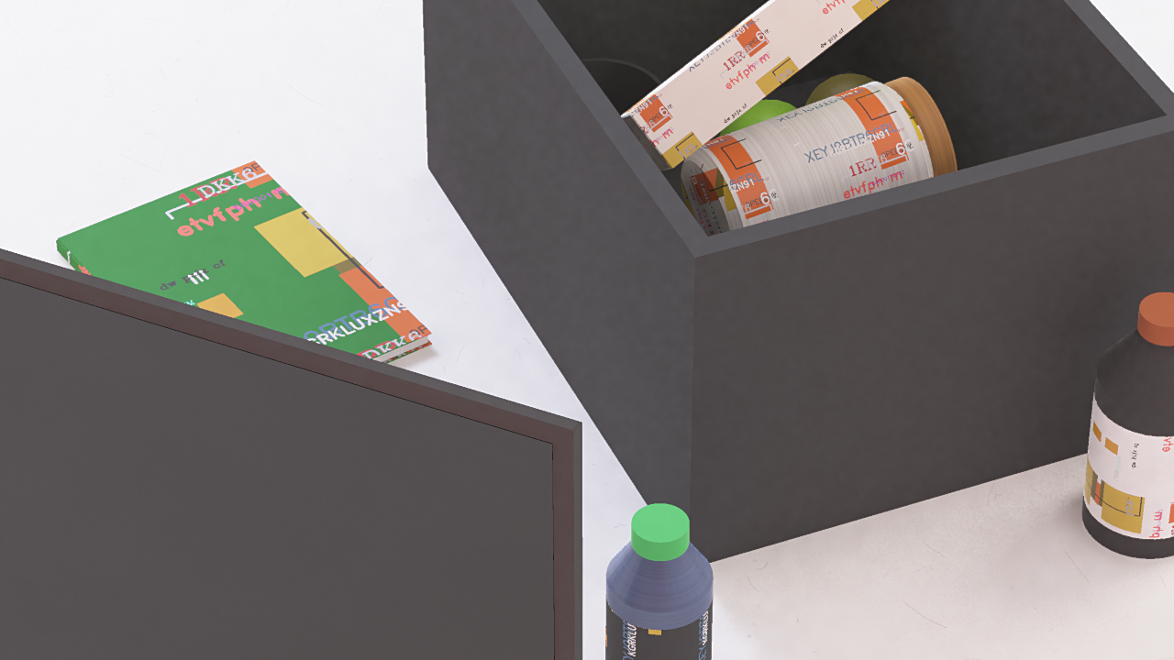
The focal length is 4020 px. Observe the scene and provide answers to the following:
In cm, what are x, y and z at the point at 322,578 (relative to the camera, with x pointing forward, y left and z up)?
(167.0, 11.0, -10.4)

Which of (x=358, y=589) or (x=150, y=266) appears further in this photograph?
(x=150, y=266)

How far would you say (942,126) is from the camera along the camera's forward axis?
7.384 feet

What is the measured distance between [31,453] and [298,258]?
2.390ft

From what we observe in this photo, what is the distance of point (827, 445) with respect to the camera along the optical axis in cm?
220.7

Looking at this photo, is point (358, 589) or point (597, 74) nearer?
point (358, 589)

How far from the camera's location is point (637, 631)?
2083 millimetres

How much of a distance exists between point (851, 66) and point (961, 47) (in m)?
0.178

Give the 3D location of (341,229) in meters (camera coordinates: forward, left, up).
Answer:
(2.458, 0.150, 0.061)

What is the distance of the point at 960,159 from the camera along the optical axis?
8.048 feet

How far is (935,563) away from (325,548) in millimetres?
643

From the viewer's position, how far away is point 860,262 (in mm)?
2132

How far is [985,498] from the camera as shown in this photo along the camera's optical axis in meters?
2.267

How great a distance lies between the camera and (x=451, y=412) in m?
1.578

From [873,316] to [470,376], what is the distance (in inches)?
11.59

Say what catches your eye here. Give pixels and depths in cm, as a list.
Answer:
- jar [818,156]: 223.0 cm

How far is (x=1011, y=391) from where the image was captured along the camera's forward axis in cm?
224.0

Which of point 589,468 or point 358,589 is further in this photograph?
point 589,468
